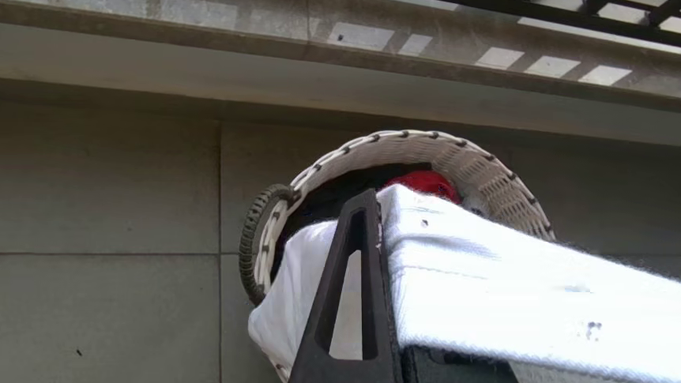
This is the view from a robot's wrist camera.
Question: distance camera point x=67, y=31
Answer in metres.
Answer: ~0.657 metres

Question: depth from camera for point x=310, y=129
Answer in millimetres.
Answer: ~1007 millimetres

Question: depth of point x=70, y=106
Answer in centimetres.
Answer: ~87.0 centimetres

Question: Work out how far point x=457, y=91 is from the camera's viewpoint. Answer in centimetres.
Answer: ~89.8 centimetres

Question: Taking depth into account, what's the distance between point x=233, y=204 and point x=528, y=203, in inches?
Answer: ~19.5 inches

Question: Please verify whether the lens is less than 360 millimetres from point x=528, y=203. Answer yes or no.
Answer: no

